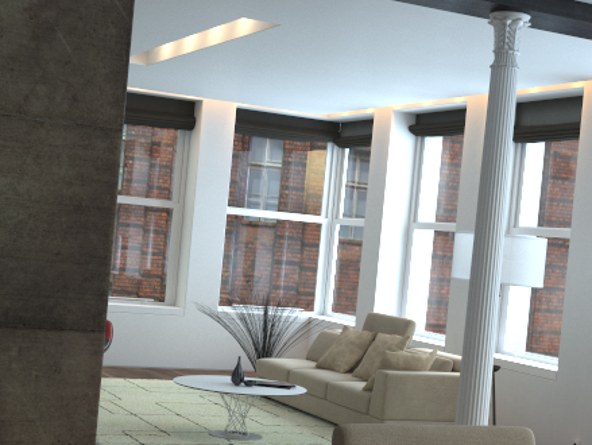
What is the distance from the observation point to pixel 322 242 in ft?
47.1

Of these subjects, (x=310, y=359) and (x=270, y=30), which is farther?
(x=310, y=359)

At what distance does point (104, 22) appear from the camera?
593 cm

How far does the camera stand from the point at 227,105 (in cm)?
1346

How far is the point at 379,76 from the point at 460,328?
2508 millimetres

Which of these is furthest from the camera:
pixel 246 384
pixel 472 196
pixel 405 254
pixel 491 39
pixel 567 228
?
pixel 405 254

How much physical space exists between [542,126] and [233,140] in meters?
4.40

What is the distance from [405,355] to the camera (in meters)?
9.41

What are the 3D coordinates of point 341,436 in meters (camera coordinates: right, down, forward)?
(0.15, 0.71, 3.93)

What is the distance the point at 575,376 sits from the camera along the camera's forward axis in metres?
9.44

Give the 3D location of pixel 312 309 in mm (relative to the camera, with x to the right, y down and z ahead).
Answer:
(196, 1045, 14320)

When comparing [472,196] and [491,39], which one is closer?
[491,39]

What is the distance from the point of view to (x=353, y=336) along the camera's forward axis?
10.9m

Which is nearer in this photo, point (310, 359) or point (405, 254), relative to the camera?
point (310, 359)

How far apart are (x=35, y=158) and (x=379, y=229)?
714 centimetres

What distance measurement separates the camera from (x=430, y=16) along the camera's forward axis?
7.43 m

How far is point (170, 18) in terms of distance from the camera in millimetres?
8377

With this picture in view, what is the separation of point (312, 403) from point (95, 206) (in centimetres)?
487

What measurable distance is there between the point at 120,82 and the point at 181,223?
7.68m

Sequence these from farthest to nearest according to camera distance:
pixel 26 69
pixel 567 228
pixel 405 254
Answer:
pixel 405 254 > pixel 567 228 > pixel 26 69

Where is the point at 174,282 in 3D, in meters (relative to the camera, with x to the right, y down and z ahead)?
(-1.37, 0.68, 13.59)

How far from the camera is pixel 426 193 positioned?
493 inches

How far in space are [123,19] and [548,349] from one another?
5.73 m
